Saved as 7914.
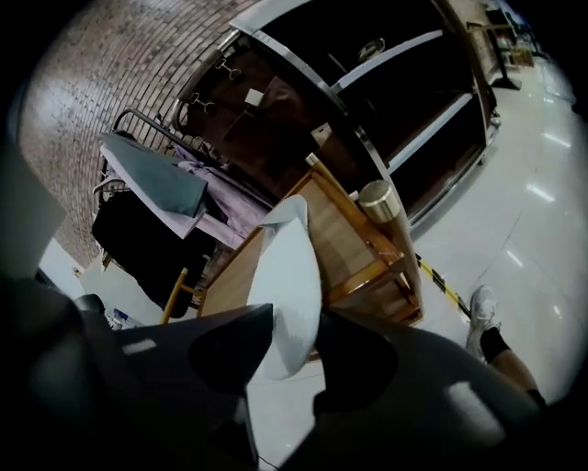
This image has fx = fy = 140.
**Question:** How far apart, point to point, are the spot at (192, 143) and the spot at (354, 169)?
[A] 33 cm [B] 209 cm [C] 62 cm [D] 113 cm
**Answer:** [C]

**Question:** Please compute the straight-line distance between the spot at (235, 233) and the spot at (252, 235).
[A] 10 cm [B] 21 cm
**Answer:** [B]

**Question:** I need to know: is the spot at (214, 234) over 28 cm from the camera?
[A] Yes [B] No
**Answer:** [A]

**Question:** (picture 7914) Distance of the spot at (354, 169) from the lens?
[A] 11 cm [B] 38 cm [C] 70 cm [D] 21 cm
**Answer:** [B]

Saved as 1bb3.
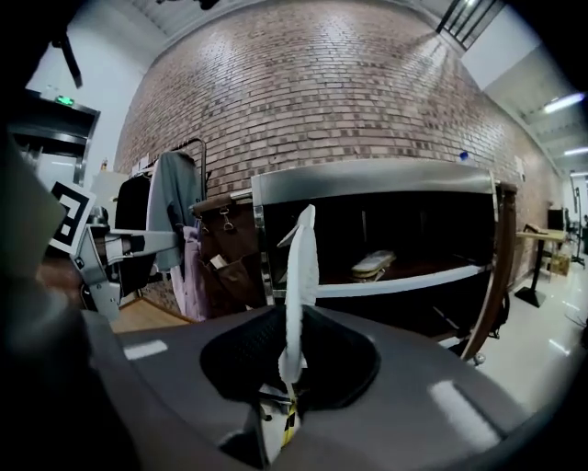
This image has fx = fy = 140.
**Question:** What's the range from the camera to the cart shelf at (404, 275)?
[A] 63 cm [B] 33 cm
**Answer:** [B]

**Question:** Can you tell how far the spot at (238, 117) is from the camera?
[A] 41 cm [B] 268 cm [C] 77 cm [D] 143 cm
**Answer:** [C]

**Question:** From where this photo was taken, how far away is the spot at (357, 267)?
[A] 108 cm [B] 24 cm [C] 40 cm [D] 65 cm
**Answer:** [C]

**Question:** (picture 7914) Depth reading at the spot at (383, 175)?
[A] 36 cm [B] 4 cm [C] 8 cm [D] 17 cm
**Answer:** [A]

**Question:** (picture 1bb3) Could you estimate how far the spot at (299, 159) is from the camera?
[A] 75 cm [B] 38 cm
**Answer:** [A]

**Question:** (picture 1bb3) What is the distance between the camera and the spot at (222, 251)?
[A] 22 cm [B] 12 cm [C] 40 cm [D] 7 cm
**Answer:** [C]

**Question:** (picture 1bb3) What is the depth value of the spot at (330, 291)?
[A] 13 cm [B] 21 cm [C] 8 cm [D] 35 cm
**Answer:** [D]

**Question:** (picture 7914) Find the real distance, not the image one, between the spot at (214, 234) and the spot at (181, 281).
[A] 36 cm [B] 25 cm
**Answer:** [B]

